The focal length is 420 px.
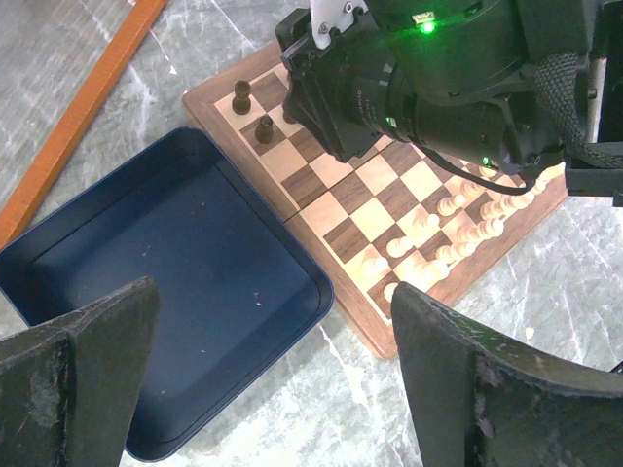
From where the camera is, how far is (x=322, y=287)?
0.351 meters

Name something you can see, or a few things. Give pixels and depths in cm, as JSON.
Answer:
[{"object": "blue tray", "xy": [171, 243], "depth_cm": 35.6}]

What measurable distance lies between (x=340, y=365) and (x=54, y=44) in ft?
1.279

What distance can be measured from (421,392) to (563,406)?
0.063 metres

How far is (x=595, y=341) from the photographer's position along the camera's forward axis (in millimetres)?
419

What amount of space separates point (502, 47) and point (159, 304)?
0.154 meters

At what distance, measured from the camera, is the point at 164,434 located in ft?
1.060

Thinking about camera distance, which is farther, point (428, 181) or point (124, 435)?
point (428, 181)

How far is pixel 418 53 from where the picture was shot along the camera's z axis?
0.164 meters

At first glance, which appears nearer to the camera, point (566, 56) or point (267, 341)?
point (566, 56)

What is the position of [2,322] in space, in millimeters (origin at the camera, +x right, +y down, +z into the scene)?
(-245, 71, 318)

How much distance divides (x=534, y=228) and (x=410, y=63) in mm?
327

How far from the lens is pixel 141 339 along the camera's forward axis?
0.129 m

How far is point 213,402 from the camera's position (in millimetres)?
335

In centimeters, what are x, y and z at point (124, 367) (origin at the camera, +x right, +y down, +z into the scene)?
(-5.3, 3.8, 11.5)

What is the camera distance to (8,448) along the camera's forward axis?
6.7cm

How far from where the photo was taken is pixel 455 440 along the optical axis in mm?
93

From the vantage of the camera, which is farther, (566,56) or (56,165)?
(56,165)
